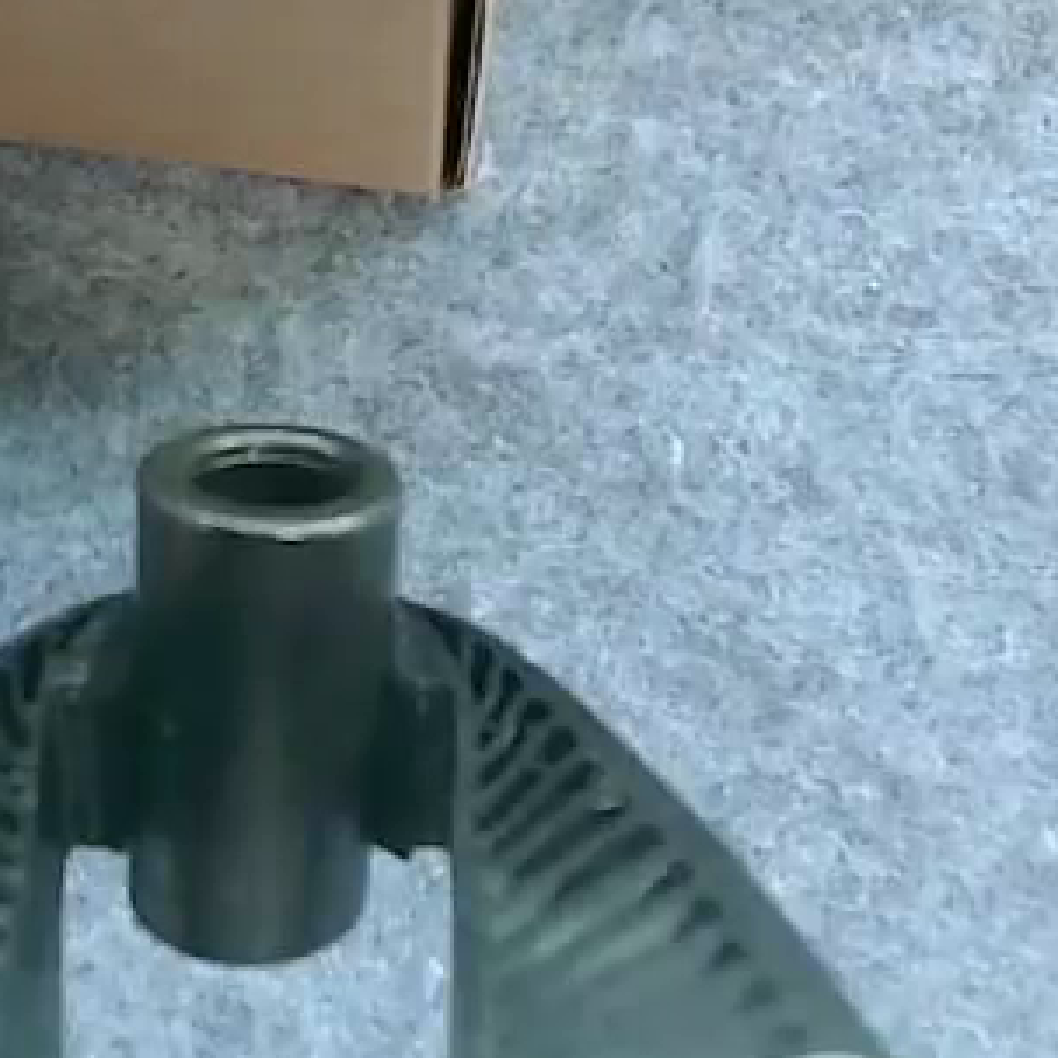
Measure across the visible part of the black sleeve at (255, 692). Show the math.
Actual size ≈ 1.8 cm
Opposite edges: (134, 689), (379, 696)
Apparent size = sqrt((379 - 134)^2 + (696 - 689)^2) = 245 px
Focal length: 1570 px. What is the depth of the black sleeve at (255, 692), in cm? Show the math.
Distance = focal length * actual size / apparent size = 1570 * 1.8 / 245 = 11.5 cm
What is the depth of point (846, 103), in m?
0.214
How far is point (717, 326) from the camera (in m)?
0.206
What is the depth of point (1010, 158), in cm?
21.1
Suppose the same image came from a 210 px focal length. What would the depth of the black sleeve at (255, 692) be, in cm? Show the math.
Distance = focal length * actual size / apparent size = 210 * 1.8 / 245 = 1.5 cm
